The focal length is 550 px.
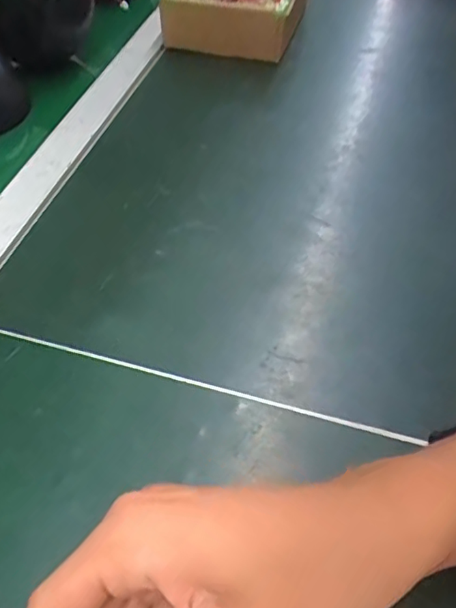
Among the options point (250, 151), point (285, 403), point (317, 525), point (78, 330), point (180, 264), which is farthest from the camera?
point (250, 151)

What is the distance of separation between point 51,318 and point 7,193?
6.02 inches

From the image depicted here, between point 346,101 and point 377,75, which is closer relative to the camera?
point 377,75

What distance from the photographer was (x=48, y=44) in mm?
583

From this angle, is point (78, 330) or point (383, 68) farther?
point (383, 68)

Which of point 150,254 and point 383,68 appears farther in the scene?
point 383,68

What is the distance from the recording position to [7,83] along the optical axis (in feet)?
1.78

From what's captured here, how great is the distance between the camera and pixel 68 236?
1.425ft

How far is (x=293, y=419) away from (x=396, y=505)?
135 millimetres

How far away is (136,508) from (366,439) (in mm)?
181

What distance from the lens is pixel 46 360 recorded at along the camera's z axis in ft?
1.14

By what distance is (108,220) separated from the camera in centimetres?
44.7

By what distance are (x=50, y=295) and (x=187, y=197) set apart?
0.15m

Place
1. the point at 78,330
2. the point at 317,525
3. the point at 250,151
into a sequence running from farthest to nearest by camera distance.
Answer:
the point at 250,151, the point at 78,330, the point at 317,525

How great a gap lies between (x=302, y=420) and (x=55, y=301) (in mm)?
193

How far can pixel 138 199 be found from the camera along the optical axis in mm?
464

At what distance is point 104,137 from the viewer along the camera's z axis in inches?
20.01

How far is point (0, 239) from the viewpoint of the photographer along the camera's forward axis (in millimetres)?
420

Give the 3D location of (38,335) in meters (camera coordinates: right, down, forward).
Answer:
(-0.129, 0.021, 0.365)

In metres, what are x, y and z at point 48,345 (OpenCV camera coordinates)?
(-0.119, 0.028, 0.357)

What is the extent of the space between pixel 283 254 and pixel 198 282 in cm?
7.2

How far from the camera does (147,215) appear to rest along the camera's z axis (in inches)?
17.89

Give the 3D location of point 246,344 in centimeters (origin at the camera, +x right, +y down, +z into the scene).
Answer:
(1.3, 2.8, 37.1)
